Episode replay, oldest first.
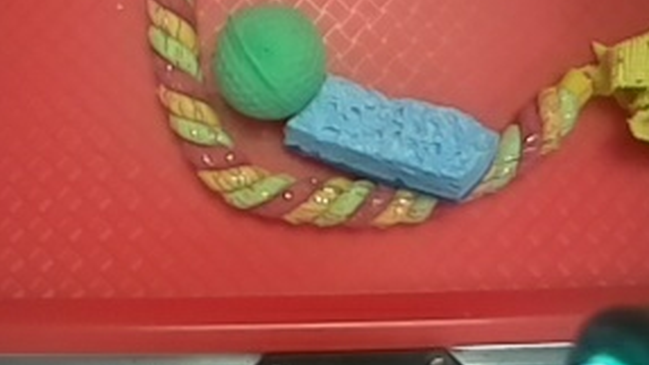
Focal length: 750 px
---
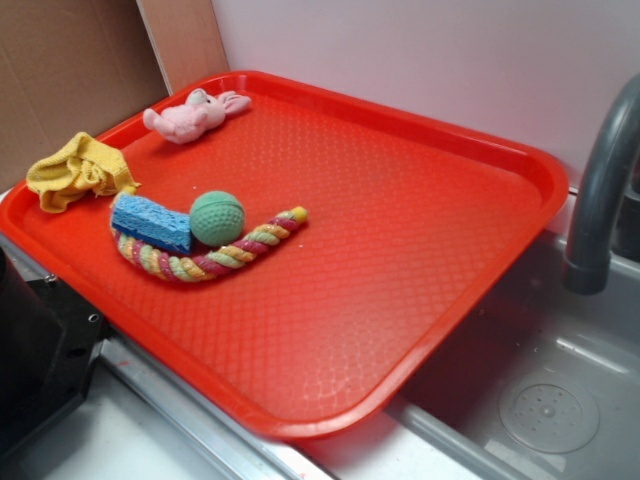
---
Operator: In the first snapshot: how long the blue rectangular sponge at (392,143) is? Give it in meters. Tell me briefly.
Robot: close to 0.069 m
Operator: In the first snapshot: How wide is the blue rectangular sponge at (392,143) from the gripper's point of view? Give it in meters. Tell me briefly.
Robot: roughly 0.030 m
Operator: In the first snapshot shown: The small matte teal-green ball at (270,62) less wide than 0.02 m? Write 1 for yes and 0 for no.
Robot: 0
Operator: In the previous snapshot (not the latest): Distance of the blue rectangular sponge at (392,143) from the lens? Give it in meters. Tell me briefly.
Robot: I'd say 0.263 m.
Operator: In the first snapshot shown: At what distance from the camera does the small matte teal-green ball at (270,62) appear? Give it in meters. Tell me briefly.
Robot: That's 0.261 m.
